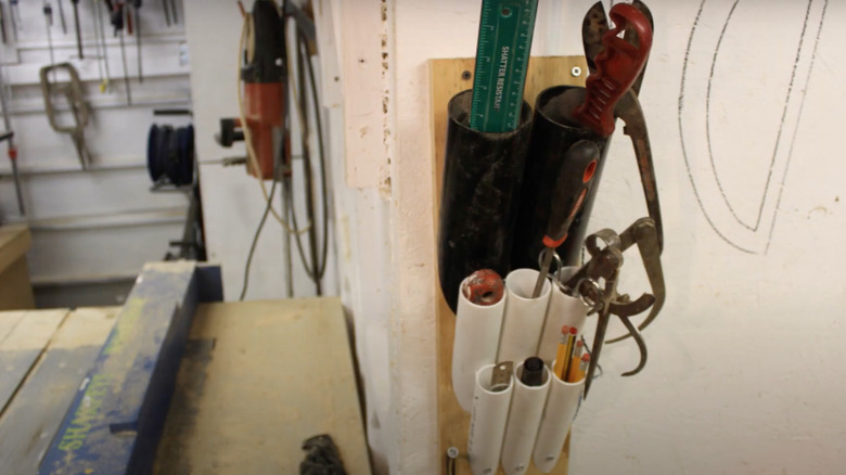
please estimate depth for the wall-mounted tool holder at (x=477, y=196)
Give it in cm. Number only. 67.2
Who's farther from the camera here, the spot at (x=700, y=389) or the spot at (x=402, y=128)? spot at (x=700, y=389)
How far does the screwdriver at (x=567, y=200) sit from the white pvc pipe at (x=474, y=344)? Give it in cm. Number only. 17.6
